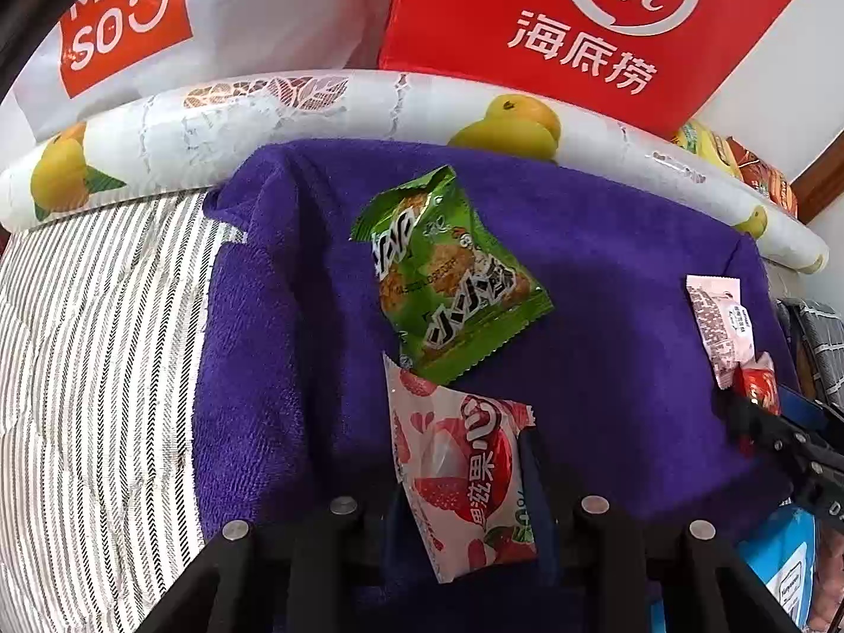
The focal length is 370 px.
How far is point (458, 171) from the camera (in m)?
0.159
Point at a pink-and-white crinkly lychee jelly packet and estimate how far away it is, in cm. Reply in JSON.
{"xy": [463, 478], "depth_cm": 10.6}
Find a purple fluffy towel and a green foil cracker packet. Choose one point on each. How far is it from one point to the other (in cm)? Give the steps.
Purple fluffy towel: at (623, 229), depth ≈ 20.4 cm
Green foil cracker packet: at (451, 276), depth ≈ 11.9 cm
Gap across the image ≈ 11.3 cm
Depth gap = 20.4 - 11.9 = 8.5 cm
Total distance = √(gap across the image² + depth gap²) = √(11.3² + 8.5²) = 14.1 cm
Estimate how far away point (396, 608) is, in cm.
9.9
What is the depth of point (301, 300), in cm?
12.4
